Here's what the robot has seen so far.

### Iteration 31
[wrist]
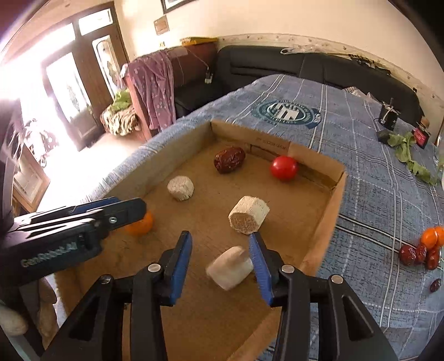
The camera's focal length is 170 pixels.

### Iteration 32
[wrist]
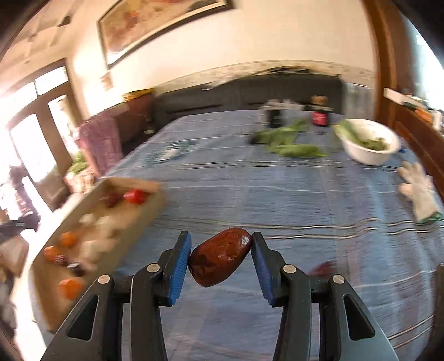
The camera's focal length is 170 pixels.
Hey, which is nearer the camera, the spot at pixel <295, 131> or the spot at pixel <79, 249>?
The spot at pixel <79, 249>.
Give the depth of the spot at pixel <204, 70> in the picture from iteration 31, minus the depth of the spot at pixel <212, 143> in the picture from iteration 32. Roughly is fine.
0.87 m.
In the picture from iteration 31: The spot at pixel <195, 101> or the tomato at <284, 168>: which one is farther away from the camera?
The spot at pixel <195, 101>.
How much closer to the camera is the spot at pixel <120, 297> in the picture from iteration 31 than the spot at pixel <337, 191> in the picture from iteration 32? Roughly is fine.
0.16 m.
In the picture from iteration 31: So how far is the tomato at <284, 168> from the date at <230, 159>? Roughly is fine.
0.07 m.
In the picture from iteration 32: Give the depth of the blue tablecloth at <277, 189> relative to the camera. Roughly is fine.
0.25 m.
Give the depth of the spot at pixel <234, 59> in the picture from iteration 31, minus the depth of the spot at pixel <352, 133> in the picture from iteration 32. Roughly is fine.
0.89 m.
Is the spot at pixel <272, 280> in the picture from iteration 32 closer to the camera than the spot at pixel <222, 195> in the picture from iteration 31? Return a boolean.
True
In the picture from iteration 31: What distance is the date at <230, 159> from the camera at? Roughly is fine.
0.21 m.
